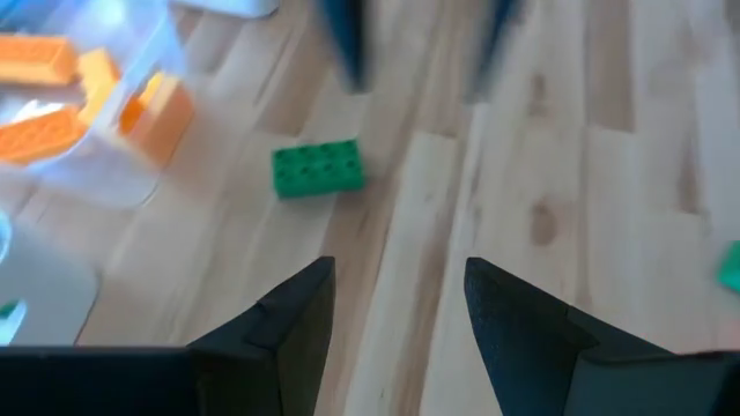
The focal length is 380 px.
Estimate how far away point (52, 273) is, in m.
0.213
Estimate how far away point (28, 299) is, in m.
0.198
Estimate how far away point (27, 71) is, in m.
0.302
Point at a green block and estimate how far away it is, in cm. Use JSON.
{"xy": [318, 168], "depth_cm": 27.0}
